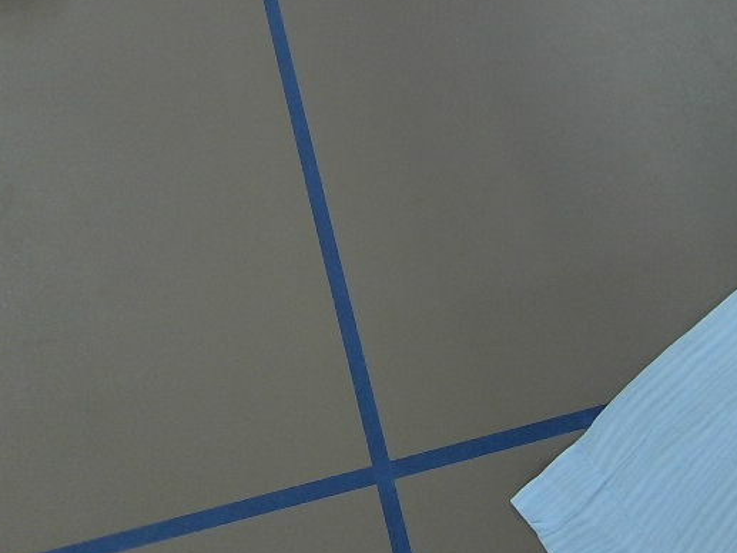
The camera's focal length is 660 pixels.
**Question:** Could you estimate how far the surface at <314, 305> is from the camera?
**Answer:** Its depth is about 15.8 in.

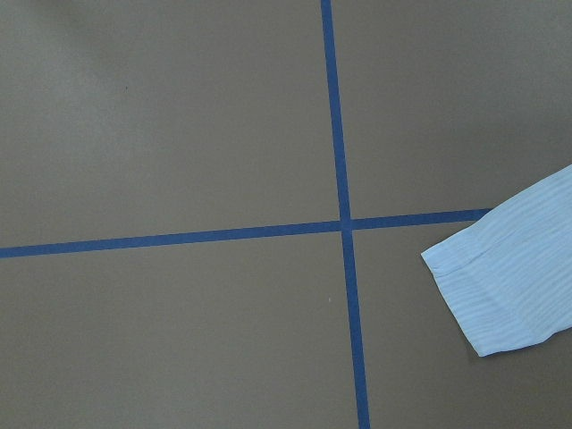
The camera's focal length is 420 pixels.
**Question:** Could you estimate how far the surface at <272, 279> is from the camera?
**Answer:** Its depth is about 15.2 in.

